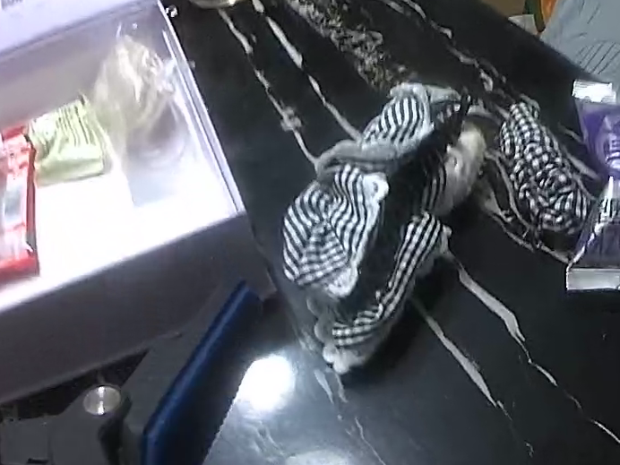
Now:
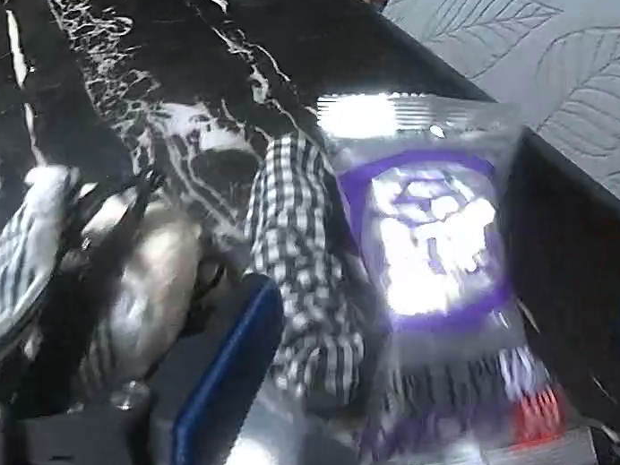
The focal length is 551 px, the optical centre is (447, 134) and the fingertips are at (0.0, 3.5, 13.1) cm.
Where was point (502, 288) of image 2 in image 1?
out of view
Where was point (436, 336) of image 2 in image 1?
out of view
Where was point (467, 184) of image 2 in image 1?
out of view
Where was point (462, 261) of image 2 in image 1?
out of view
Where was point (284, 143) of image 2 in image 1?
[523, 106]
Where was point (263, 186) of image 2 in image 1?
[515, 126]
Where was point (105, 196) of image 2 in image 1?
[445, 104]
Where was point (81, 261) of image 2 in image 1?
[437, 131]
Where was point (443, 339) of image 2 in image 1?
out of view
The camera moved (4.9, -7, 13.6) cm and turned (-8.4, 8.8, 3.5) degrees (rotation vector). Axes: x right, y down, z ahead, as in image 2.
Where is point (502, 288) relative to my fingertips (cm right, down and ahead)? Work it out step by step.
Match in image 1: out of view, so can't triangulate
Estimated depth ≈ 13.4 cm
Right of the camera ≈ 1.4 cm
Down from the camera ≈ 3.9 cm
From the fingertips = (right, down, depth) − fingertips = (1.4, 3.9, 13.4) − (0.0, 3.5, 13.1) = (1.4, 0.4, 0.3) cm
Between the fingers? yes
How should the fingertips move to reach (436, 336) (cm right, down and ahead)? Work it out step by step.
Match in image 1: out of view, so can't triangulate
Estimated depth ≈ 12.5 cm
Right of the camera ≈ -0.3 cm
Down from the camera ≈ 4.8 cm
From the fingertips = (right, down, depth) − fingertips = (-0.3, 4.8, 12.5) − (0.0, 3.5, 13.1) = (-0.3, 1.3, -0.6) cm
Between the fingers? maybe
